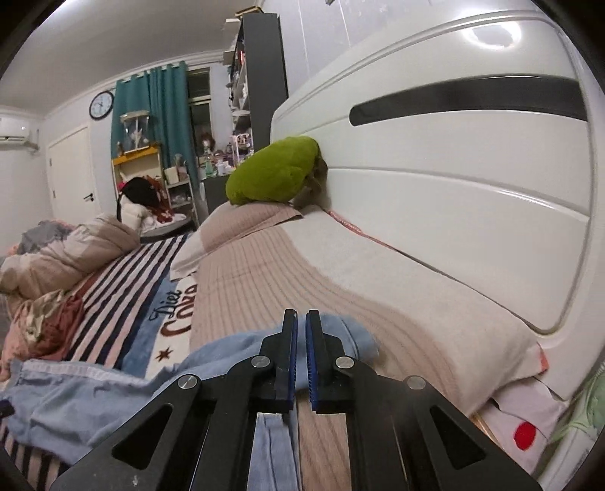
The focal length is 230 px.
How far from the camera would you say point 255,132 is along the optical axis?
127.0 cm

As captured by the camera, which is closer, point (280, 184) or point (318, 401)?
point (318, 401)

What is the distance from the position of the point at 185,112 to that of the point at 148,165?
796mm

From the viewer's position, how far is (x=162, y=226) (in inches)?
65.90

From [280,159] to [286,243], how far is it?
0.261 meters

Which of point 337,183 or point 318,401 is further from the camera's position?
point 337,183

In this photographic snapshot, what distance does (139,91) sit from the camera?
6.081 ft

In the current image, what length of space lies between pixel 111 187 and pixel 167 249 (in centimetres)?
235.5

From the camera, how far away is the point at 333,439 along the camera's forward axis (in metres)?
0.131

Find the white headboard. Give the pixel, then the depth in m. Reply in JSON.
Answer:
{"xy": [454, 181], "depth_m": 0.285}

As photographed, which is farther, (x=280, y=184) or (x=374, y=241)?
(x=280, y=184)

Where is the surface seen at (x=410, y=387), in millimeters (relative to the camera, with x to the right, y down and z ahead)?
(37, 44, 62)

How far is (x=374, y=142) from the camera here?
44.8 cm

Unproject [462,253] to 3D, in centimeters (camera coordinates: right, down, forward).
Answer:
(25.3, -0.4, 29.1)

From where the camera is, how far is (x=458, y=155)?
0.264 m

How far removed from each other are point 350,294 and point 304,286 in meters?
0.088

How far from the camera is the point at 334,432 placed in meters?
0.136

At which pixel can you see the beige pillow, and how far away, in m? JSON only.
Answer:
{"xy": [242, 221], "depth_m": 0.665}

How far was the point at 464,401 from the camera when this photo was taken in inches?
5.18
